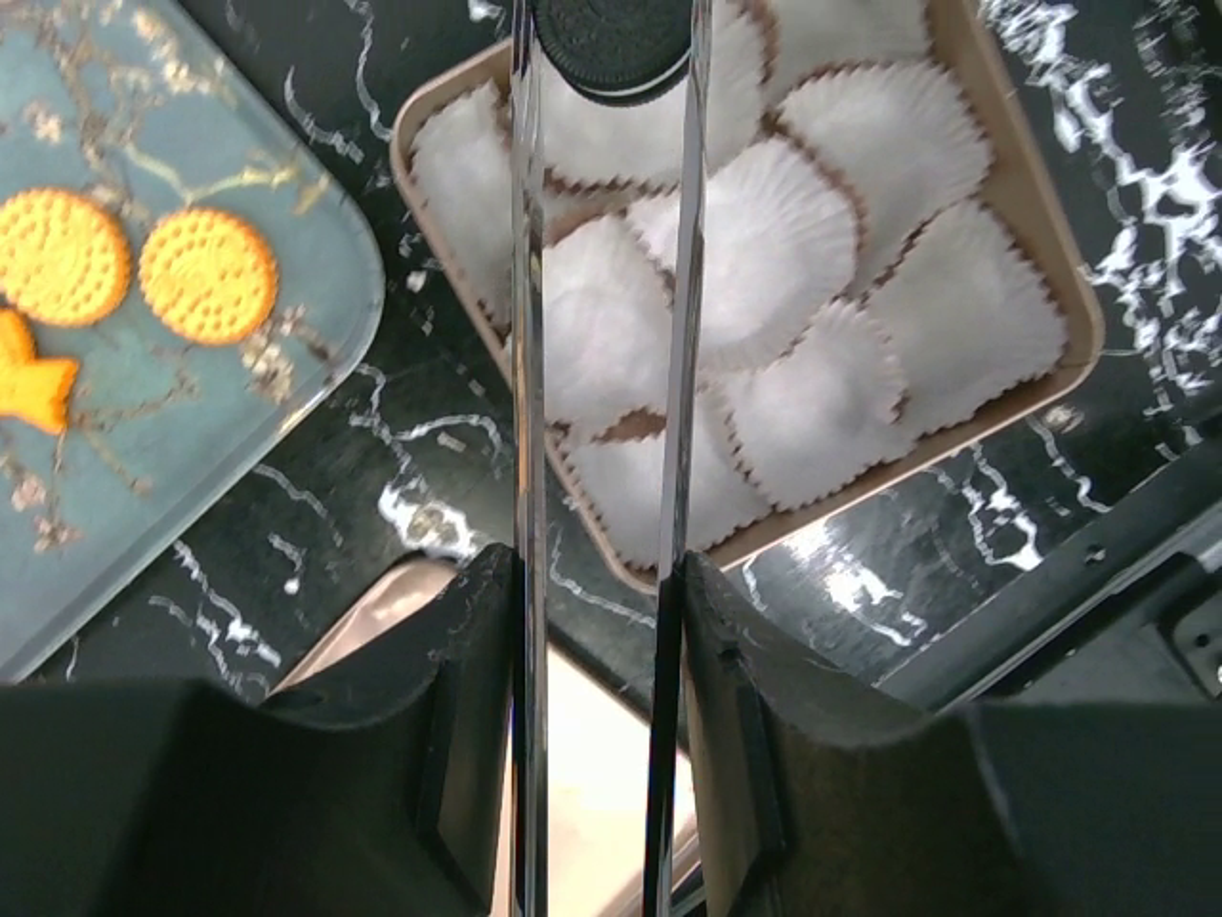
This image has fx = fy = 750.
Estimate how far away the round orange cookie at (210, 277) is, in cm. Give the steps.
Physical size ≈ 4.9 cm
Edge pixels: (140, 277), (275, 277)
Apparent size = 275 - 140 = 135 px
Distance from the camera = focal length * physical size / apparent size = 750 * 4.9 / 135 = 27.2 cm
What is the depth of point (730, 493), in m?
0.282
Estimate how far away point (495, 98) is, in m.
0.254
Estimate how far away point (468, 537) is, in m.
0.308
